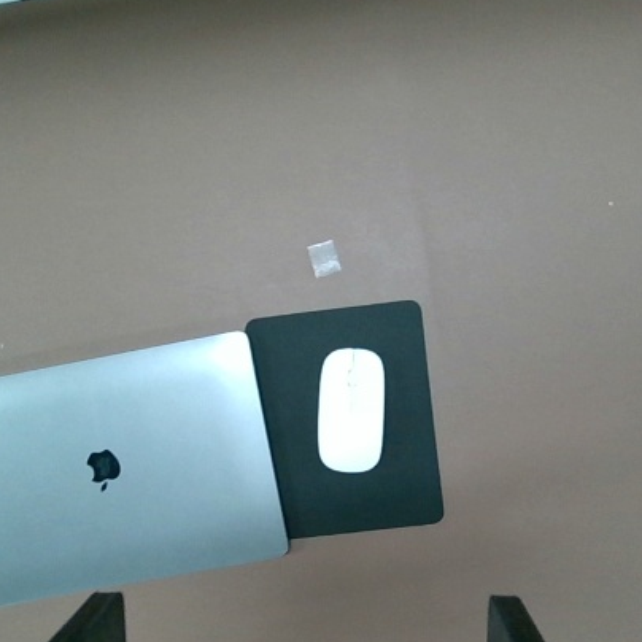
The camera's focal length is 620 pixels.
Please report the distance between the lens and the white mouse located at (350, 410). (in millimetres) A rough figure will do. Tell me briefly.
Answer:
Maybe 558 mm.
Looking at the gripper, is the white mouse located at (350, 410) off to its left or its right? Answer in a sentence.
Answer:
I'm going with right.
